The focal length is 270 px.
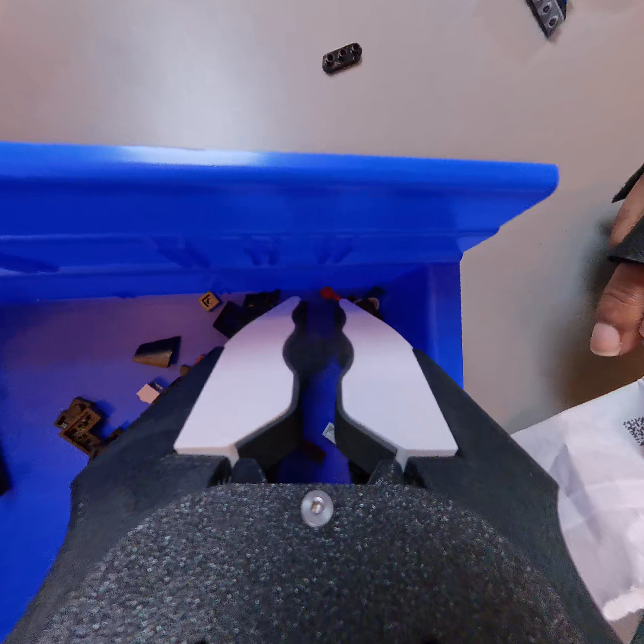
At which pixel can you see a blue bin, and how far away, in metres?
(278, 181), 0.051 metres

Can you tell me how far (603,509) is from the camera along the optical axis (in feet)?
0.324

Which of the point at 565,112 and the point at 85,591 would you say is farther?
the point at 565,112

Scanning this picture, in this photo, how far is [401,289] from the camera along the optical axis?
131mm

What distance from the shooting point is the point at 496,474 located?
5.8cm

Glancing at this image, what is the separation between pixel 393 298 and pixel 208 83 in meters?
0.146

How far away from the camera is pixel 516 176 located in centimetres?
5.8

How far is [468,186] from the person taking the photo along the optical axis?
0.189 ft

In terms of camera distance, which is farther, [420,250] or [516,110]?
[516,110]

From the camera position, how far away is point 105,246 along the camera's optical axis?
71 mm

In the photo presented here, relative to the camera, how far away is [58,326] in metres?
0.131

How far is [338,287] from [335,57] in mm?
125

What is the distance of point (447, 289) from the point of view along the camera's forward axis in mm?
112

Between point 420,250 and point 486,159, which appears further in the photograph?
point 486,159

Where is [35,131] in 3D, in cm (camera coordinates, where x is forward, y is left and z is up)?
(12.8, 13.6, 9.0)

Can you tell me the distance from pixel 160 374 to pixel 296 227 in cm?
11.7

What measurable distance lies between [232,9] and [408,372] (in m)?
0.199

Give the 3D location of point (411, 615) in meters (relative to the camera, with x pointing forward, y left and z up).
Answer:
(0.038, -0.012, -0.041)
